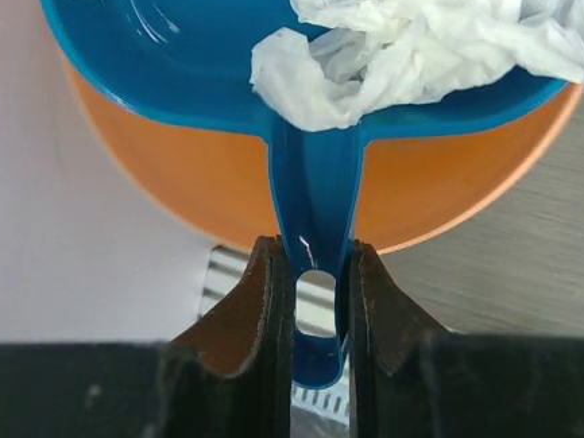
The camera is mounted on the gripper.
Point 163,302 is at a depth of 493 millimeters.
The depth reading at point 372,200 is 236 millimeters.
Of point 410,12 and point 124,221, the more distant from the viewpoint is point 124,221.
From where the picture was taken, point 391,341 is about 75 millimeters away.
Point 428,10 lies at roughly 87 millimeters from the camera.
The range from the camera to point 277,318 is 89 millimeters.
